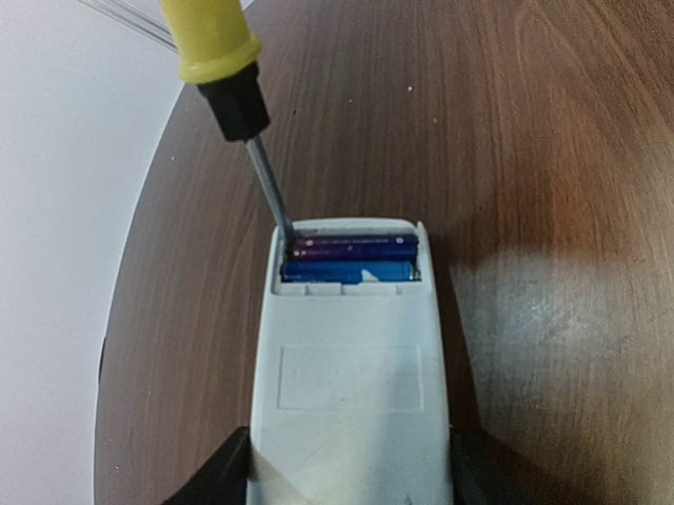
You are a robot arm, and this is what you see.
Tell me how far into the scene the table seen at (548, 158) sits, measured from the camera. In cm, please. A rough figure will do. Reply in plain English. From the lens, the table seen at (548, 158) is about 10cm away.
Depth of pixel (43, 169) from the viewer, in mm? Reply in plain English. Pixel (43, 169) has a depth from the camera of 436mm.
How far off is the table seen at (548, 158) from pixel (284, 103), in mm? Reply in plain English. The distance from pixel (284, 103) to the table seen at (548, 158) is 201mm.
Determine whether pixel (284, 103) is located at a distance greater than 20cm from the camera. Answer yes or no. yes
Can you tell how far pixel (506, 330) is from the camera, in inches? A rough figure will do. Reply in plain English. Pixel (506, 330) sits 4in from the camera.
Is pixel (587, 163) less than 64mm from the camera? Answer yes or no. no
